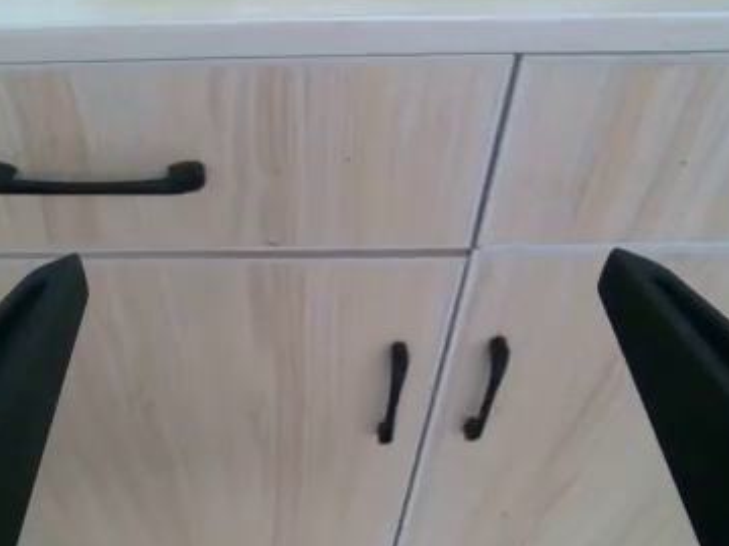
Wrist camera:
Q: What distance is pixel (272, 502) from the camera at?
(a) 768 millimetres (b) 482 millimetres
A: (a) 768 millimetres
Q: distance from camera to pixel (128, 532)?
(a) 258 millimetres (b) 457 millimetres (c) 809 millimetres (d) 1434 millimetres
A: (c) 809 millimetres
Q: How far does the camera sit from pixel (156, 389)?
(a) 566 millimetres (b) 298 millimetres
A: (a) 566 millimetres
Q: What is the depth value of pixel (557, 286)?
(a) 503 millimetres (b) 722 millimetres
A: (a) 503 millimetres
